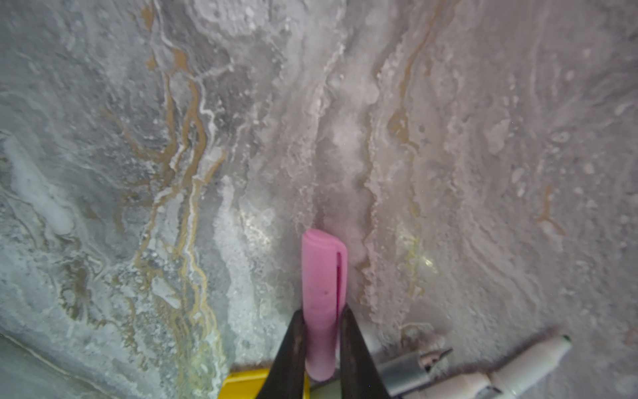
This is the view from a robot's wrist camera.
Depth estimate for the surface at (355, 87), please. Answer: Maybe 7.5 centimeters.
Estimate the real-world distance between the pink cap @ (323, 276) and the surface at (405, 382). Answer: 5.8 centimeters
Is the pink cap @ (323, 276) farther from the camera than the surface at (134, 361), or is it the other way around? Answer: I think the surface at (134, 361).
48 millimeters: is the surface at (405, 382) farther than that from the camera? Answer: Yep
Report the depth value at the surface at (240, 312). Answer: About 9.9 centimeters.
